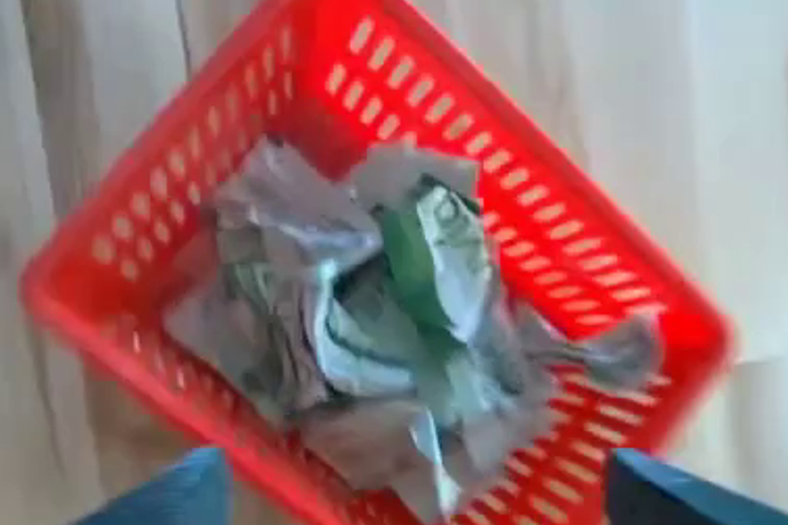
> Work out how far the gripper fingertips are from the red basket @ (372, 294).
[a] 2.2 centimetres [b] 4.3 centimetres [c] 8.7 centimetres [d] 1.1 centimetres
[c] 8.7 centimetres
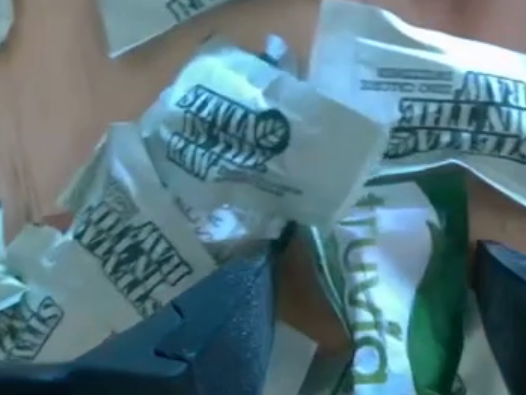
> Work out how far the gripper fingertips are from the green-printed packet @ (392, 297). I need it in cm.
1.0 centimetres
